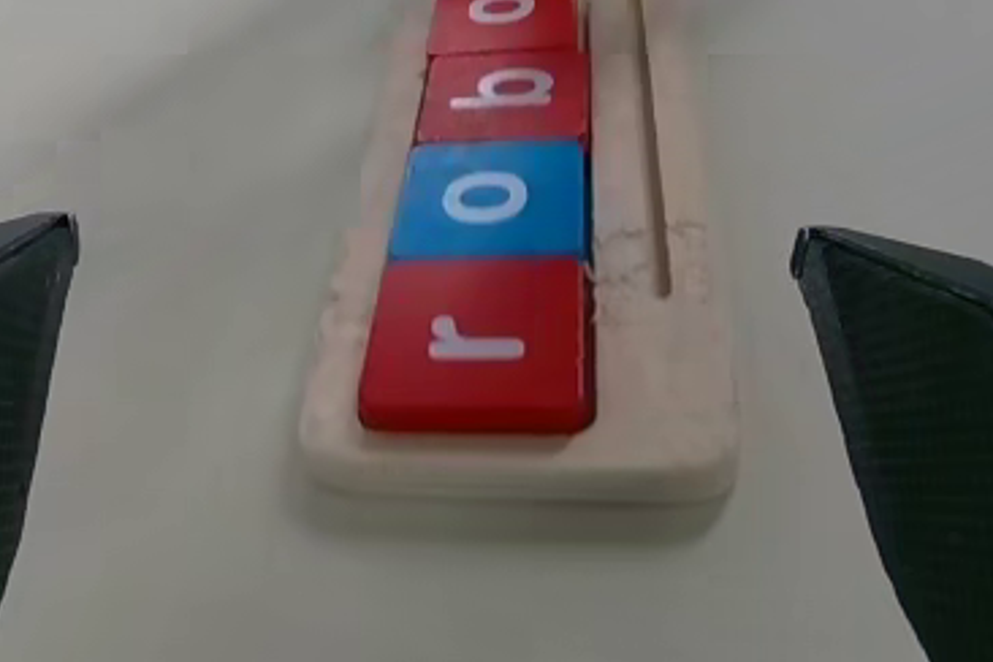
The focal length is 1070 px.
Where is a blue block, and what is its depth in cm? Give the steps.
Position in the image: (478, 199)
Edge pixels: (400, 200), (587, 200)
Apparent span = 587 - 400 = 187 px
Real span ≈ 3.0 cm
Distance = focal length * real span / apparent span = 1070 * 3.0 / 187 = 17.2 cm
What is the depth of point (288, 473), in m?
0.155
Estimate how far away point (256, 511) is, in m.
0.151
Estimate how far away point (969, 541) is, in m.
0.075
